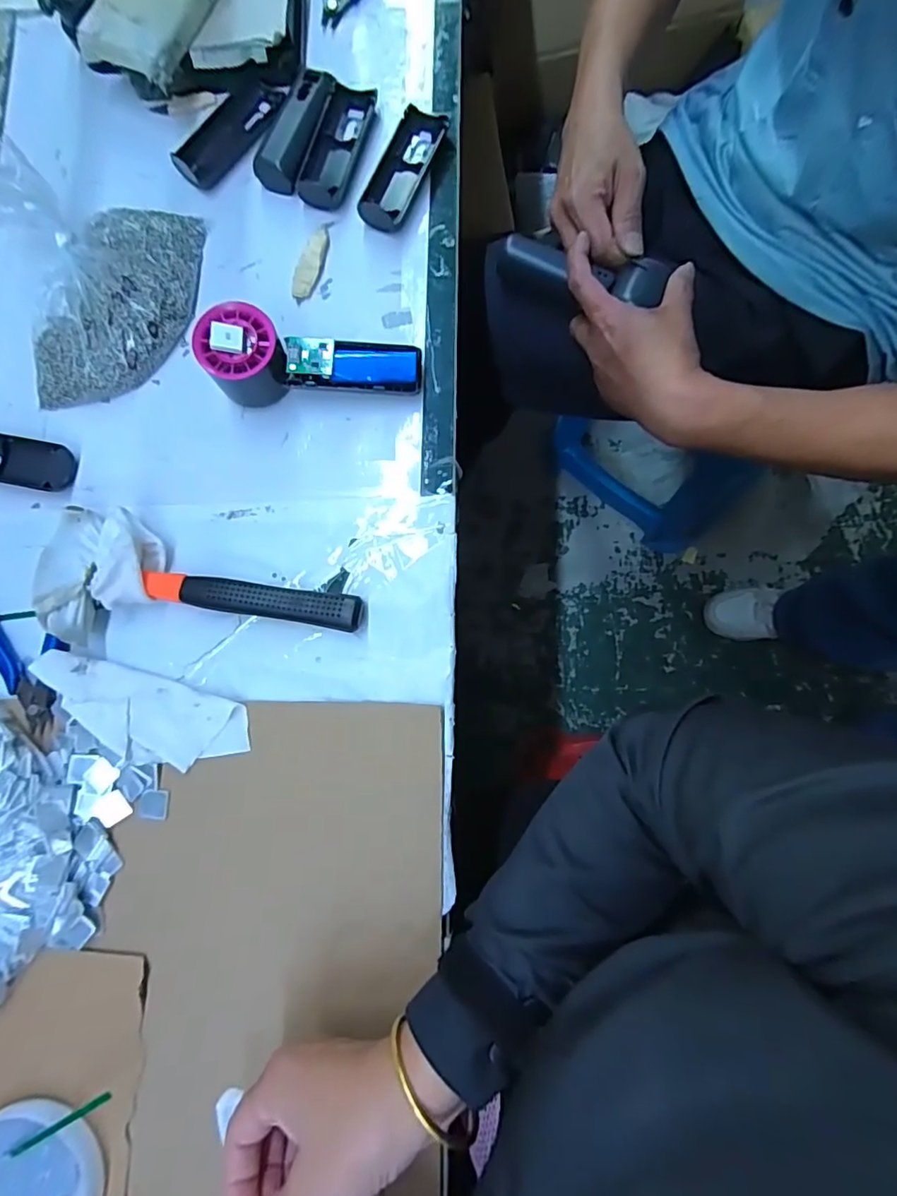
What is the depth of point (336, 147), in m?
0.440
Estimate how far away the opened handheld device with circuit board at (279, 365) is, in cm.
40.9
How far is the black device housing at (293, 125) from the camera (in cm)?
44.6
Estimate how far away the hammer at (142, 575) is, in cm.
39.6
